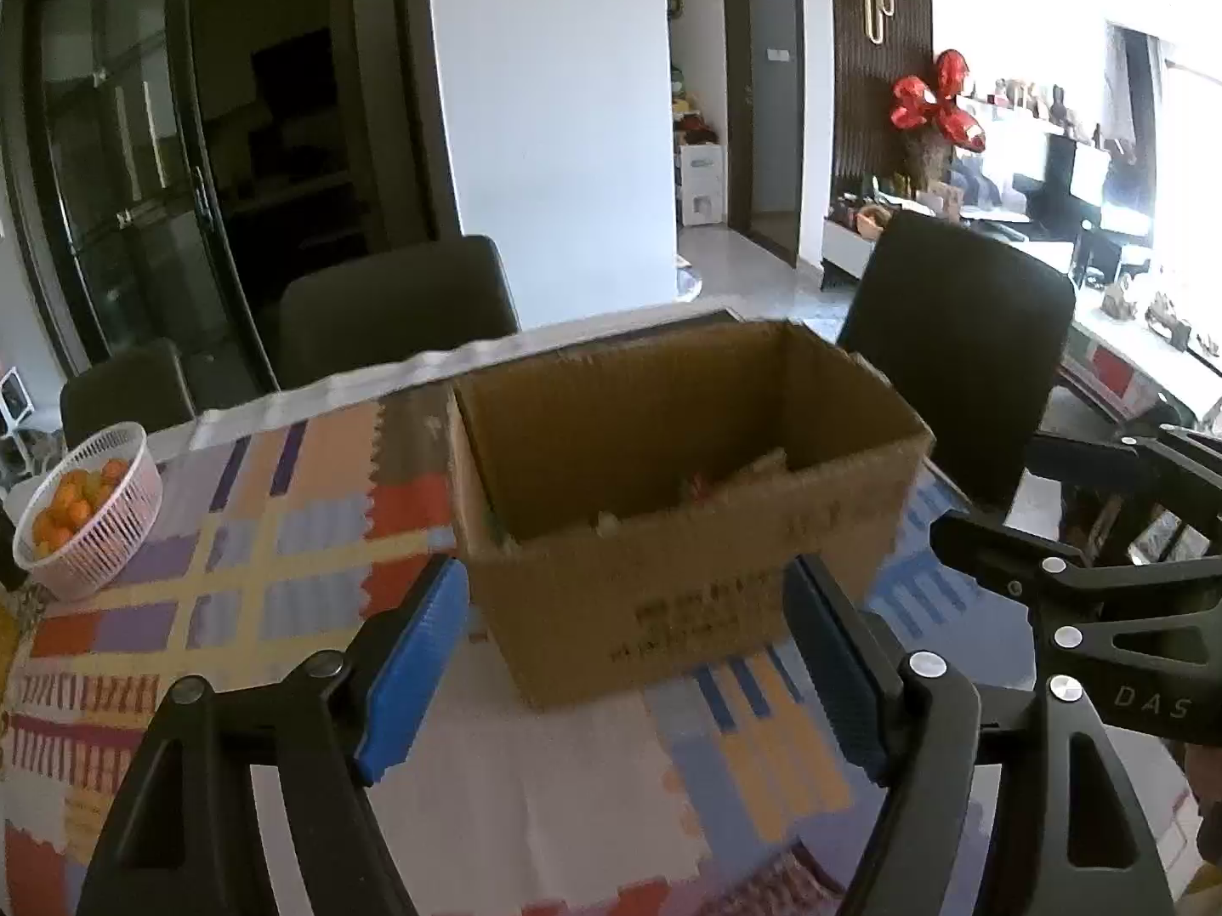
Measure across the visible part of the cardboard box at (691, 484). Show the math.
Physical size ≈ 19.9 cm
Opposite edges: (658, 335), (730, 654)
Size in the image = sqrt((730 - 658)^2 + (654 - 335)^2) = 327 px
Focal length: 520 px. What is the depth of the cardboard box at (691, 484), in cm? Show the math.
Distance from the camera = focal length * physical size / size in the image = 520 * 19.9 / 327 = 31.6 cm
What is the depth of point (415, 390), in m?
0.580
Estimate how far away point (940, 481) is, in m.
0.404
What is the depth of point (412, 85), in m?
1.023
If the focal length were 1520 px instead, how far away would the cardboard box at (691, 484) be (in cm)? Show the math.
Distance from the camera = focal length * physical size / size in the image = 1520 * 19.9 / 327 = 92.5 cm
